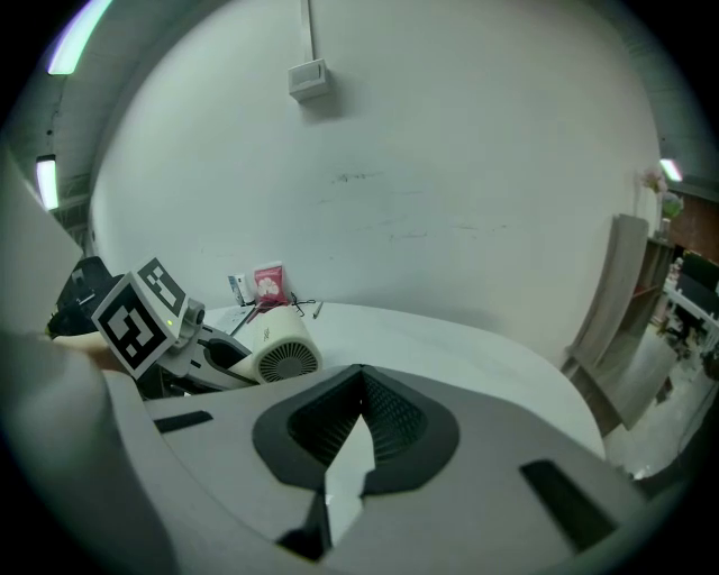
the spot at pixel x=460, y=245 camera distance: 376 millimeters
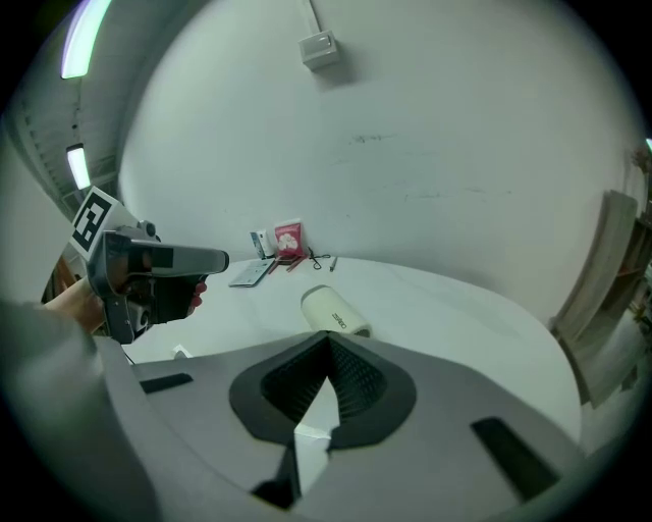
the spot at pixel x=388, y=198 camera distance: 359 millimeters
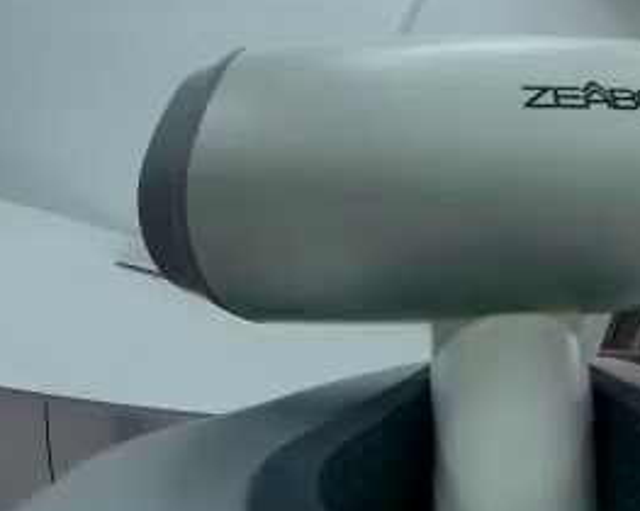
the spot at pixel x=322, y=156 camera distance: 88 millimeters
